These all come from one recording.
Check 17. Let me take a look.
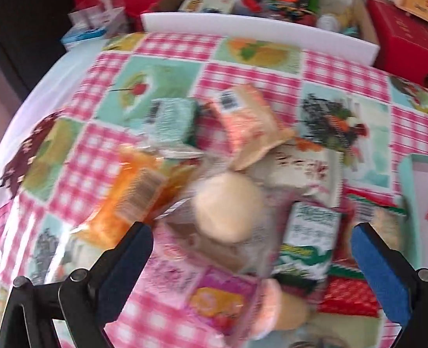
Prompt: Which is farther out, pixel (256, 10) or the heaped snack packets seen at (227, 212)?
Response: Pixel (256, 10), it's more distant.

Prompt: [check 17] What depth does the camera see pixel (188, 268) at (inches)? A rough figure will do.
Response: It's 6 inches away.

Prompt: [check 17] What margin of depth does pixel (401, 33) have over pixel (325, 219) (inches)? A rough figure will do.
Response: About 4 inches further away.

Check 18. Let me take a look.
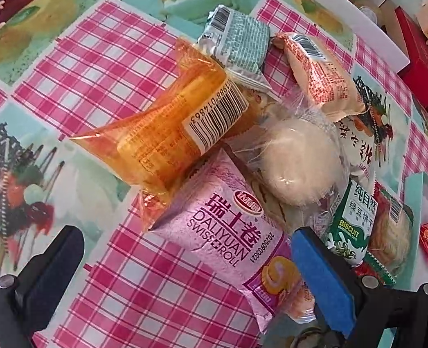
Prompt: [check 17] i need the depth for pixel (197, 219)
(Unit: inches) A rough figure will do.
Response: Its depth is about 7 inches.

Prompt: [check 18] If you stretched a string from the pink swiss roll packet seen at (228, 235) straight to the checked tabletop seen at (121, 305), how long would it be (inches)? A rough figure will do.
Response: 3 inches

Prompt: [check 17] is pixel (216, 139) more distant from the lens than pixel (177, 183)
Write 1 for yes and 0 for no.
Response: 1

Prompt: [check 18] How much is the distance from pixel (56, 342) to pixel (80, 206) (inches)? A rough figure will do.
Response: approx 4 inches

